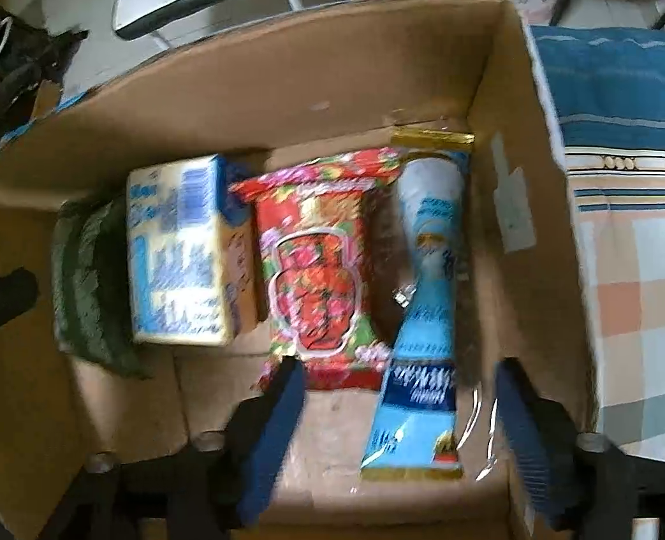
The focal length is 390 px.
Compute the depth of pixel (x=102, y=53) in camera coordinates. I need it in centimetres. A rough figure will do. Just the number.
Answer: 116
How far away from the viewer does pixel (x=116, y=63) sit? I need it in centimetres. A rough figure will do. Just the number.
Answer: 114
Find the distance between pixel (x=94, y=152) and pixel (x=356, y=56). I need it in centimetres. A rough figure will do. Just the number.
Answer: 14
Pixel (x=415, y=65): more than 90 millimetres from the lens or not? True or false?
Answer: true
